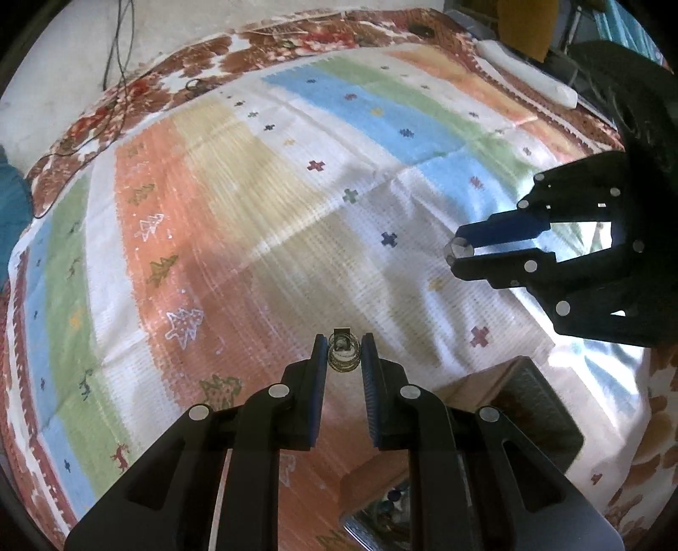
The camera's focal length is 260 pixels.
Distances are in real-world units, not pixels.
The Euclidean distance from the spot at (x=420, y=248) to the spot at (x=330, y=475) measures 19.9 centimeters.
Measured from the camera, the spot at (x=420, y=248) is 22.2 centimeters away.
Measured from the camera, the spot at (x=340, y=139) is 28.4 centimeters away.
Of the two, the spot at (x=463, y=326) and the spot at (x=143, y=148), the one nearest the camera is the spot at (x=463, y=326).
